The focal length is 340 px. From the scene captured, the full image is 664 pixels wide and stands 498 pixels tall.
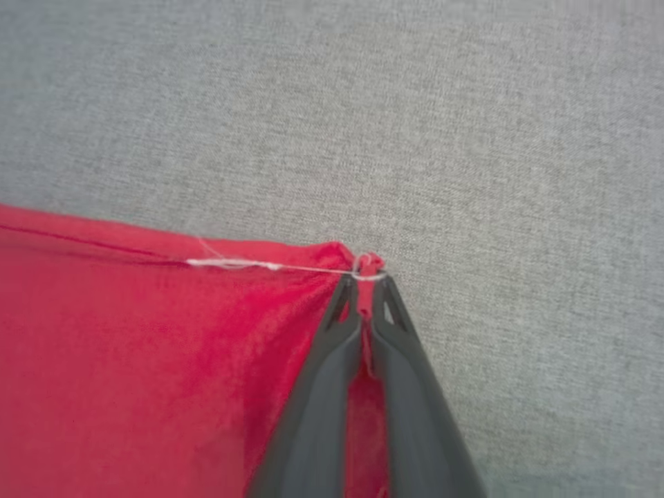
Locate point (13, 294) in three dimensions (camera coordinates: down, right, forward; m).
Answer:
(0.017, -0.121, 0.131)

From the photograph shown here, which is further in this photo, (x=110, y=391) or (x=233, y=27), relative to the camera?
(x=233, y=27)

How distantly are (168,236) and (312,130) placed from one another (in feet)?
0.23

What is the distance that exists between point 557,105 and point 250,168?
0.13 m

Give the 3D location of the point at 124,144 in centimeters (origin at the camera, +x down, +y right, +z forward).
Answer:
(-4.4, -8.6, 14.4)

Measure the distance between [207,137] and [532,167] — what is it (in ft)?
0.43

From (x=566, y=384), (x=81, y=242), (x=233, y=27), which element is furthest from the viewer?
(x=233, y=27)

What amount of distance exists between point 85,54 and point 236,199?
10.7cm

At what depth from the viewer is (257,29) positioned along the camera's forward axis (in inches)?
6.00

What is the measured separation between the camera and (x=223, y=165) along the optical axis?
137mm

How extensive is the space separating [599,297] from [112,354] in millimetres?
175

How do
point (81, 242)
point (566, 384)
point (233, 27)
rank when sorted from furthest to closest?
point (233, 27) → point (81, 242) → point (566, 384)

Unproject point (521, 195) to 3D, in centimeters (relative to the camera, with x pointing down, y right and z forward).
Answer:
(-2.0, 7.2, 12.4)

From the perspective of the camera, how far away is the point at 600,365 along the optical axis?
11.0cm

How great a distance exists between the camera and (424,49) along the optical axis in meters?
0.14

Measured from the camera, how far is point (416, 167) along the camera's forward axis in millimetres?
130

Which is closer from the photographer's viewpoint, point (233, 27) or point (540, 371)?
point (540, 371)

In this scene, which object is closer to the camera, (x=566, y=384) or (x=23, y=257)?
(x=566, y=384)

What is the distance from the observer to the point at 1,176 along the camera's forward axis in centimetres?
14.7

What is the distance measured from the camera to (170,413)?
0.385ft

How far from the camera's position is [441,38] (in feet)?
0.47

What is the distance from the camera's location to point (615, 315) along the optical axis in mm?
112

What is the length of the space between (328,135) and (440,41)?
0.07 meters
